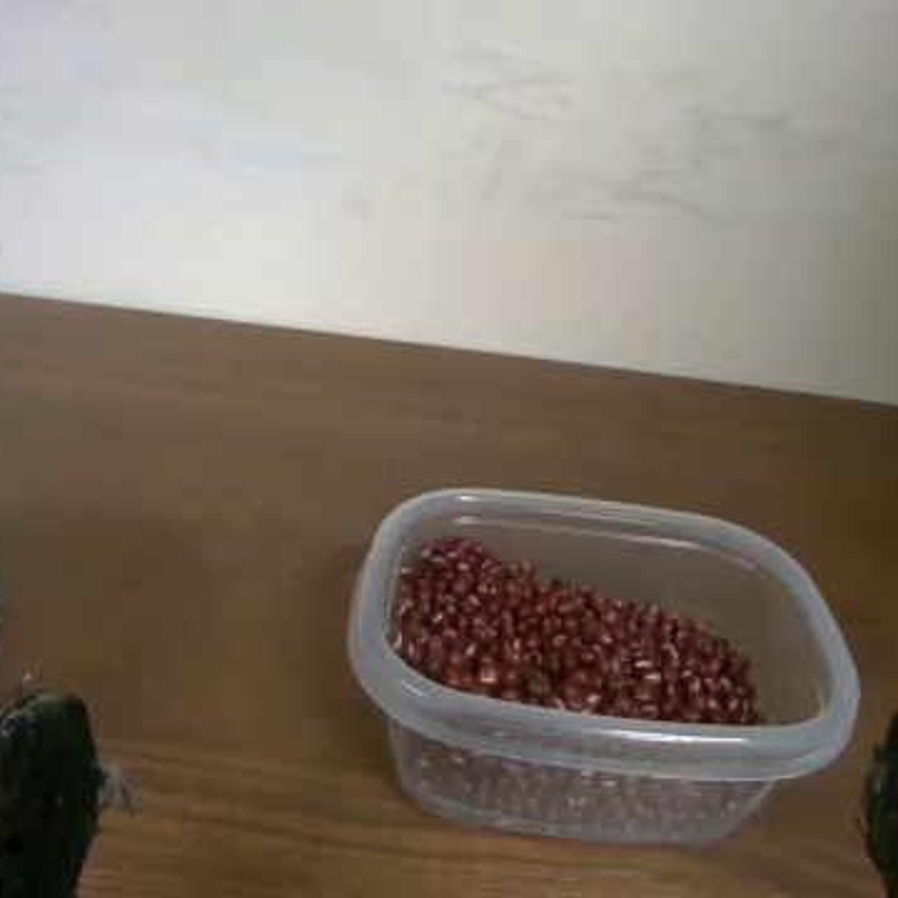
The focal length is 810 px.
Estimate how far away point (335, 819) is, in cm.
26.8
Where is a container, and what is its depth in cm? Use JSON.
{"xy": [520, 769], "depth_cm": 24.0}
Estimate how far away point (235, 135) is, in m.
0.562
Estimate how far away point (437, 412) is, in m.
0.530
